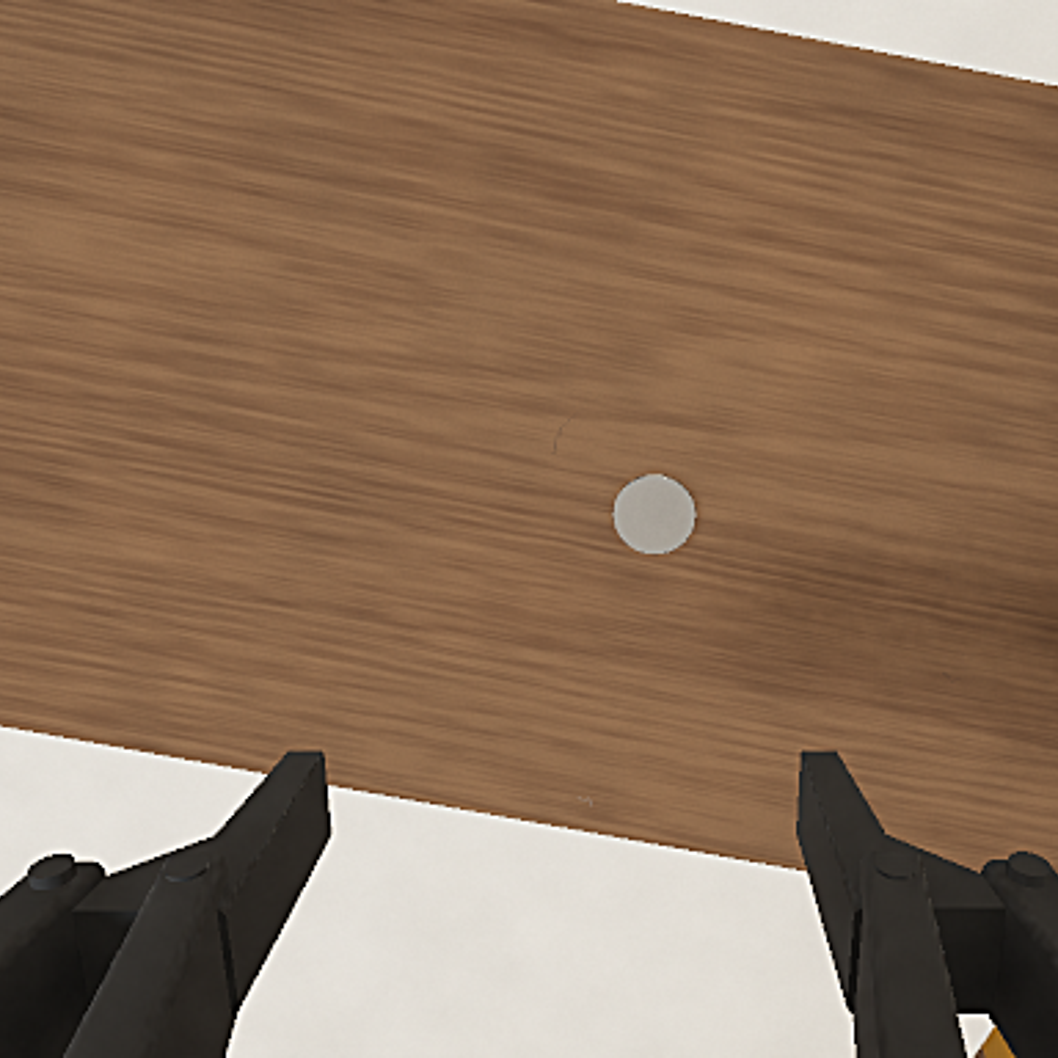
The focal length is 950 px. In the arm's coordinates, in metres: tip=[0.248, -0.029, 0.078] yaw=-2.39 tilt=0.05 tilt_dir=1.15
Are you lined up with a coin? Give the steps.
Coin: pixel (654, 513)
Where the gripper would land: (621, 511)
Gap right in the image ≈ 0.009 m
Gap up in the image ≈ 0.000 m
Image right, in the arm's axes = (cos(yaw), sin(yaw)) = (cos(-2.39), sin(-2.39)) = (-0.731, -0.683)
Image up, in the arm's axes = (-sin(yaw), cos(yaw)) = (0.683, -0.731)
Move = gap right * image right + gap up * image up = 0.009 * (-0.731, -0.683) + 0.000 * (0.683, -0.731) = (-0.007, -0.006) m
Target = tip + move = (0.248, -0.029) + (-0.007, -0.006) = (0.241, -0.035) m
Distance to move = sqrt((-0.007)^2 + (-0.006)^2) = 0.009 m
Lined up (within 0.02 m)? 0.009 < 0.02, so yes
